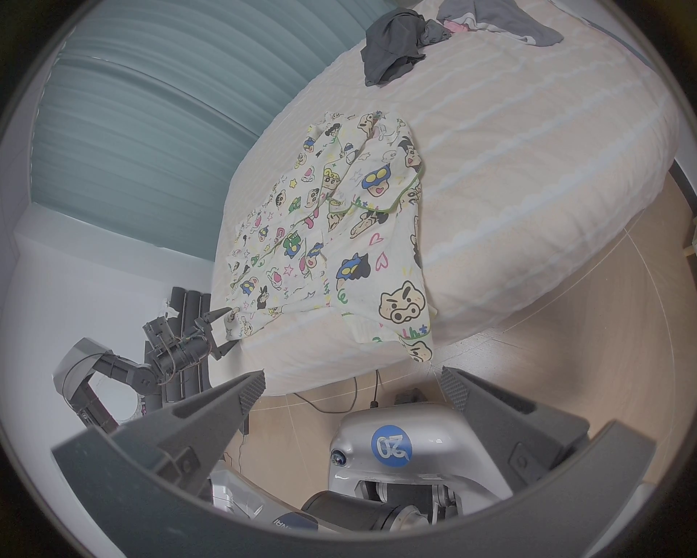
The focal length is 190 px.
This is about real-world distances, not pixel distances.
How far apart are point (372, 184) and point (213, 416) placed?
264 millimetres

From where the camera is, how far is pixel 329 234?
29.5 cm

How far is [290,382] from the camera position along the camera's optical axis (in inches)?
13.58

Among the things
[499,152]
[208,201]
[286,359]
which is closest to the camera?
[499,152]

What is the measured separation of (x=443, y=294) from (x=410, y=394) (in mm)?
415

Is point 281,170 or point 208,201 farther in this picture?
point 208,201

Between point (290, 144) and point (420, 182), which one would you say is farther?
point (290, 144)

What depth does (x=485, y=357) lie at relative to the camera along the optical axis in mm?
454

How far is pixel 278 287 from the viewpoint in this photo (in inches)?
14.04

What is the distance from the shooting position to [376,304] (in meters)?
0.208

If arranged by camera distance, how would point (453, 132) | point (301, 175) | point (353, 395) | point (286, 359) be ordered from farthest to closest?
1. point (353, 395)
2. point (301, 175)
3. point (286, 359)
4. point (453, 132)

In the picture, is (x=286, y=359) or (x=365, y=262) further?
(x=286, y=359)

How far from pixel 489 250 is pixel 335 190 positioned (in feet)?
0.850

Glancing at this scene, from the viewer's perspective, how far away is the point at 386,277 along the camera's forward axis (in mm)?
208

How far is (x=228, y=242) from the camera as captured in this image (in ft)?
2.342

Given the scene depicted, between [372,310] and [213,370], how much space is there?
0.666 meters

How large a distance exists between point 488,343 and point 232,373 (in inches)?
29.19

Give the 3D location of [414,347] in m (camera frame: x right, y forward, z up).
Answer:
(0.068, 0.180, -0.070)

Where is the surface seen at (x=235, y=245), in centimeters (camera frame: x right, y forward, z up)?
(-40.7, 60.9, 12.2)

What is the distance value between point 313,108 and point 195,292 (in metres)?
2.218

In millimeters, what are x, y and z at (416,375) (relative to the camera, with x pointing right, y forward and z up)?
(227, 560, -317)

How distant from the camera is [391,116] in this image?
256mm

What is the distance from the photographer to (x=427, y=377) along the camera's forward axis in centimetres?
53.5
